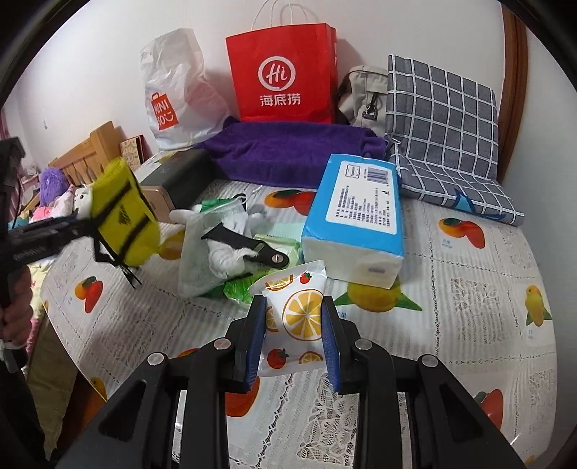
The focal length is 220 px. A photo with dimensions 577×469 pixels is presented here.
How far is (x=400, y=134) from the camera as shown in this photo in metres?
0.342

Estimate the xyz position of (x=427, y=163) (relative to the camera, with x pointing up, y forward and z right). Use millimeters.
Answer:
(158, 351, 260)

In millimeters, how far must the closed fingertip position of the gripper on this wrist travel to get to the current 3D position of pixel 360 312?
89

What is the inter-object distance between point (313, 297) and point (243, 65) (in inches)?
20.54

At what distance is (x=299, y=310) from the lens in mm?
111

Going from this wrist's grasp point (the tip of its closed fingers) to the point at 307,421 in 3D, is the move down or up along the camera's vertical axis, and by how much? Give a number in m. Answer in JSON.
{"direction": "down", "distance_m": 0.097}

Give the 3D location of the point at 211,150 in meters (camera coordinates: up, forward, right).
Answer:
(0.197, 0.410, -0.170)

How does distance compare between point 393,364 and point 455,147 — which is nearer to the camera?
point 393,364

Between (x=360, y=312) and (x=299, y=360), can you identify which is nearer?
(x=299, y=360)

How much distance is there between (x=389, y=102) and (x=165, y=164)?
1.344 ft

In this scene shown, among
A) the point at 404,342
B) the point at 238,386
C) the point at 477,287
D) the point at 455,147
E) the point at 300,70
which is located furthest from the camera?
the point at 300,70

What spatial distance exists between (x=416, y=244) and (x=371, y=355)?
214mm

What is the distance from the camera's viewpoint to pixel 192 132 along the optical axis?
463 millimetres

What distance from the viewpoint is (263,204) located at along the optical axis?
12.17 inches

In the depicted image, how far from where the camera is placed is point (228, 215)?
244 mm

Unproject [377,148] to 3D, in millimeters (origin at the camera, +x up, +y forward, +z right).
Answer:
(162, 327, 141)

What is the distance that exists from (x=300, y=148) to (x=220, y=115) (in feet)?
0.801

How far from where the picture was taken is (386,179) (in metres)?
0.232

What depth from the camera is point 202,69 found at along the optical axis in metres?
0.382

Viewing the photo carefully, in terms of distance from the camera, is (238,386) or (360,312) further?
(360,312)

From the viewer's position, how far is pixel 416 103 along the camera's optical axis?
0.977ft

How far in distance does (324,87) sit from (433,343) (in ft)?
1.584

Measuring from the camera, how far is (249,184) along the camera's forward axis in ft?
1.141

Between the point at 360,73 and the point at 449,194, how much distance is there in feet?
1.013

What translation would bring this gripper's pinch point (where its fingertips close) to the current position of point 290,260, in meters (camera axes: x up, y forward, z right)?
(0.023, 0.074, -0.004)

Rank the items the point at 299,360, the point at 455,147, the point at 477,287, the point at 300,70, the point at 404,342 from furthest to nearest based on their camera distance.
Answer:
1. the point at 300,70
2. the point at 455,147
3. the point at 477,287
4. the point at 404,342
5. the point at 299,360

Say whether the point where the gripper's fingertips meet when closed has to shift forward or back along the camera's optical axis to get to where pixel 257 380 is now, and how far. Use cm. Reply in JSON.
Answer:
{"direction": "forward", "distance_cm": 2.7}
